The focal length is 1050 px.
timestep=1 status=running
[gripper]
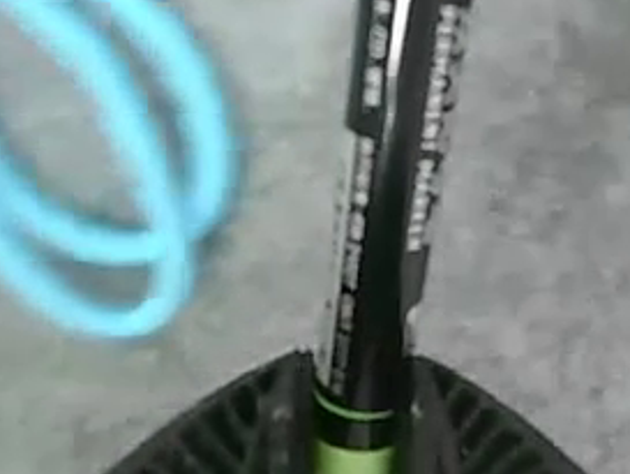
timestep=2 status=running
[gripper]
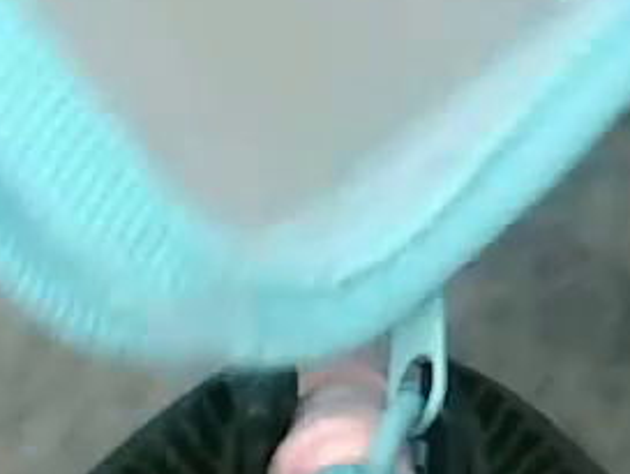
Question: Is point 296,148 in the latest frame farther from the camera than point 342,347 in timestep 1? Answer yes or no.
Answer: Yes

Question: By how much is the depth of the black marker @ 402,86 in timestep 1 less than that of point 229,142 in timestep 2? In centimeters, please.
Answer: 7.0 centimeters

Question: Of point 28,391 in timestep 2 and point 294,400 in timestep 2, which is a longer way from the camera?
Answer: Point 28,391 in timestep 2

